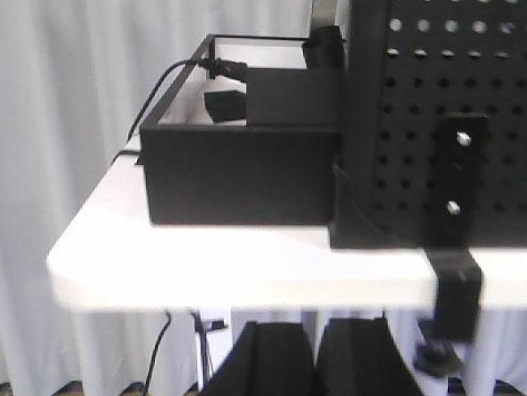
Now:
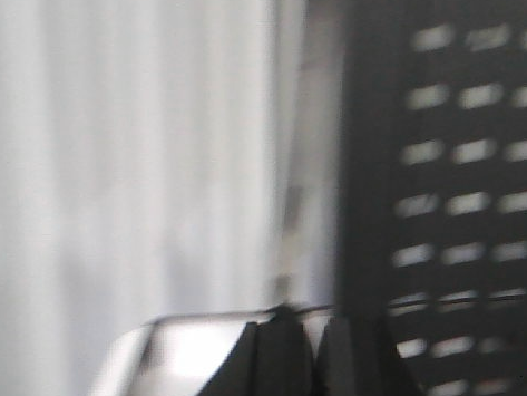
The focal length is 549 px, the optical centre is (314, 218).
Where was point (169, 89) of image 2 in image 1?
out of view
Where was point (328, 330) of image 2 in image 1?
on the gripper
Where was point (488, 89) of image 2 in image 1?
out of view
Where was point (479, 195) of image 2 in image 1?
out of view
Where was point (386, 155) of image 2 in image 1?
out of view
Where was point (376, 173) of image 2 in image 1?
out of view
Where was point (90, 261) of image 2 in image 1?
[143, 23]
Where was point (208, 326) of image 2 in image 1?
[252, 48]
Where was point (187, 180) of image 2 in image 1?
out of view
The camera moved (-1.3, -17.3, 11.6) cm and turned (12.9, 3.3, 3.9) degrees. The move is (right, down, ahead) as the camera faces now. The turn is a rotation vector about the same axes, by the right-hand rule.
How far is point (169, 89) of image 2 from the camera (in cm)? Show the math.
Same point in image 1: out of view, so can't triangulate
Estimated depth: about 87.0 cm
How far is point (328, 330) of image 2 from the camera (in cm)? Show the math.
Same point in image 1: it moves with the camera, so can't triangulate
Estimated depth: about 10.5 cm
